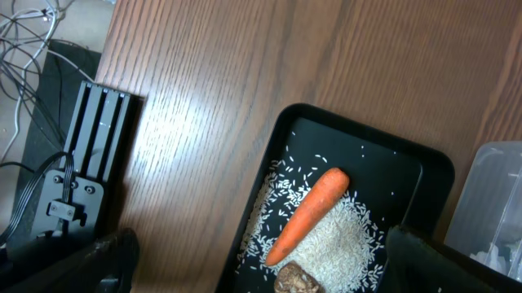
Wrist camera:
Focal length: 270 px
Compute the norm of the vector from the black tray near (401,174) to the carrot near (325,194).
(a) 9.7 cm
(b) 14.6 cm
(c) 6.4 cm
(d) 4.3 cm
a

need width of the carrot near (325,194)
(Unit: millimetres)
26 mm

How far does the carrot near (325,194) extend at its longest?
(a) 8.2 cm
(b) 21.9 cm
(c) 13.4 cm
c

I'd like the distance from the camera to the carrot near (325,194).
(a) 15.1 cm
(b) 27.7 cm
b

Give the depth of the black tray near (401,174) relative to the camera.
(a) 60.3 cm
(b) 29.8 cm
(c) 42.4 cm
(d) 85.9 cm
b

